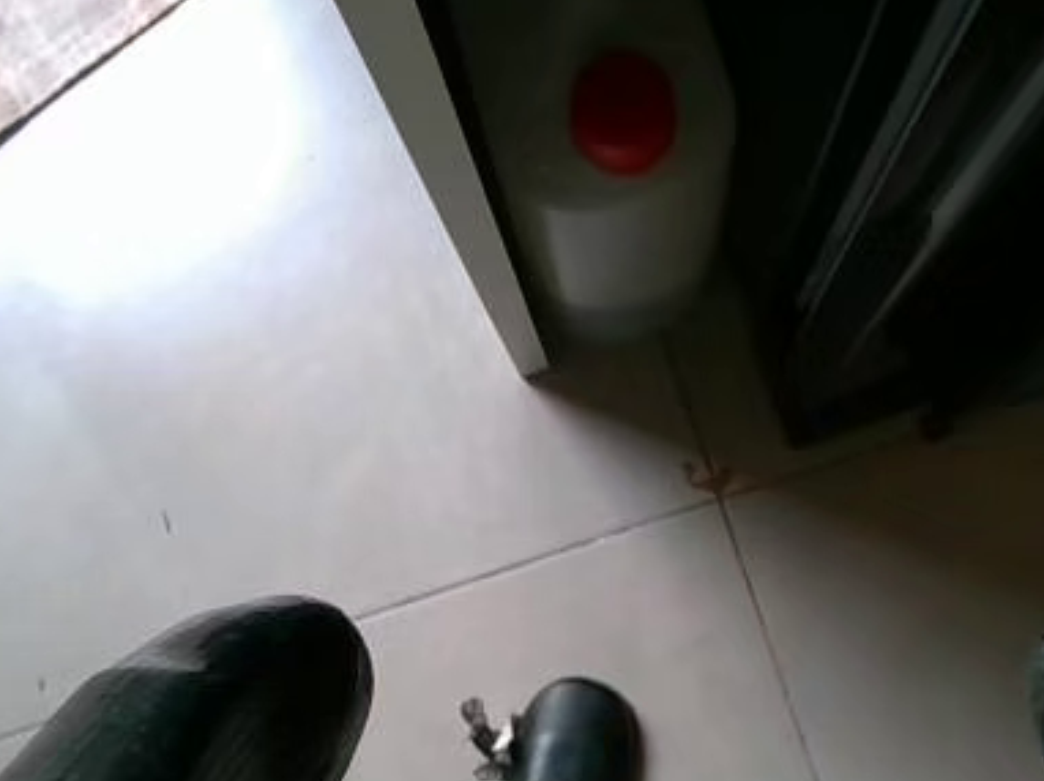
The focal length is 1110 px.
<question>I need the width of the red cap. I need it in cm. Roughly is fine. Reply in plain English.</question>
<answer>I'd put it at 4 cm.</answer>
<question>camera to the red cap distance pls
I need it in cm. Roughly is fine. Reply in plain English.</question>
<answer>Approximately 44 cm.</answer>
